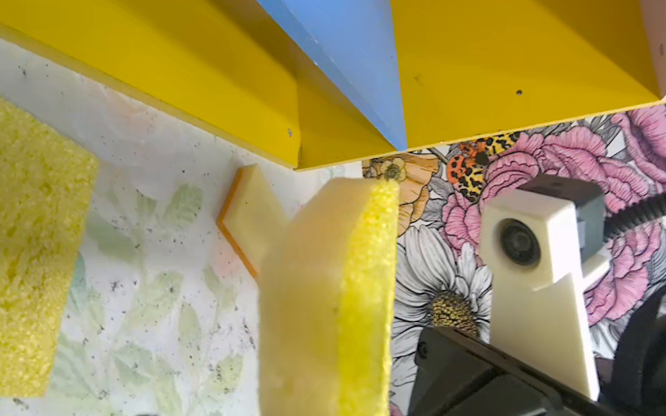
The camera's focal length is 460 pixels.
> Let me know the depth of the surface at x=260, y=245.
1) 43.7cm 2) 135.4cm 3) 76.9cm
1
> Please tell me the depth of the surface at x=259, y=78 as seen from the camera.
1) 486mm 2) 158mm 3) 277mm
1
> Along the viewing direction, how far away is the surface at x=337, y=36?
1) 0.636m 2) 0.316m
2
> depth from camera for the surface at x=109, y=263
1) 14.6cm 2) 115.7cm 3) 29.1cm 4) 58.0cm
3
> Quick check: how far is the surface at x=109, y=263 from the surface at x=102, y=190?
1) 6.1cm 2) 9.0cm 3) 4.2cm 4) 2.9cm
3
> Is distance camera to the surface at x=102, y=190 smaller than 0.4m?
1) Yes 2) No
1
